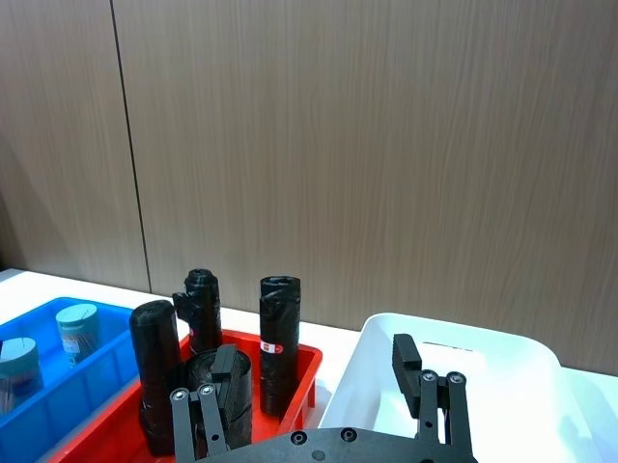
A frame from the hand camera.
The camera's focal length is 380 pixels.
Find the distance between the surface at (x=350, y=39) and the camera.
50.3 centimeters
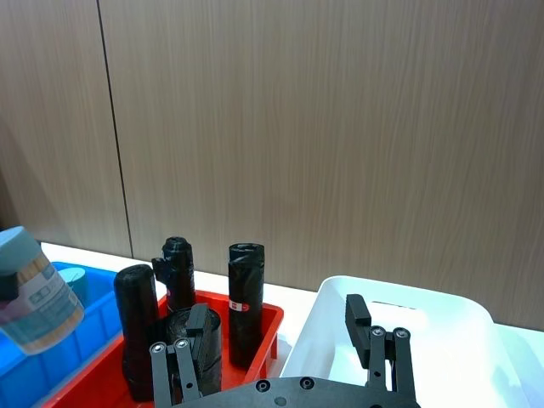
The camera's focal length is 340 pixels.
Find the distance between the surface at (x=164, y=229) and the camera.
69.5 centimeters
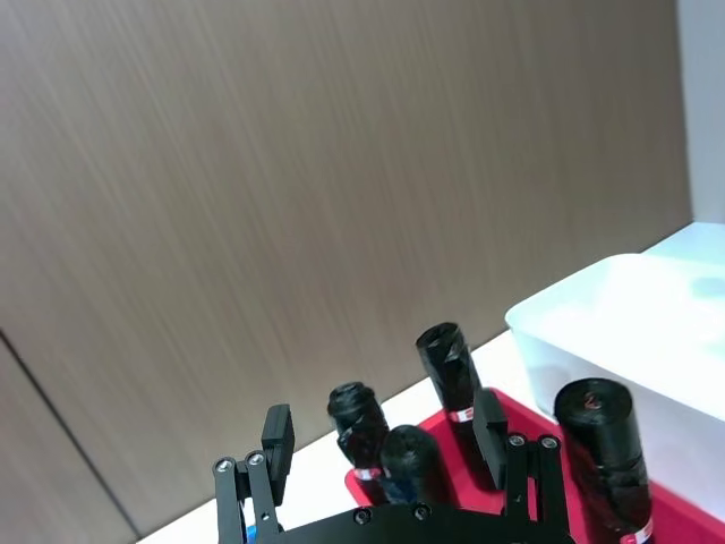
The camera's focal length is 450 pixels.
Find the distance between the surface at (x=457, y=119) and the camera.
58.4 centimeters
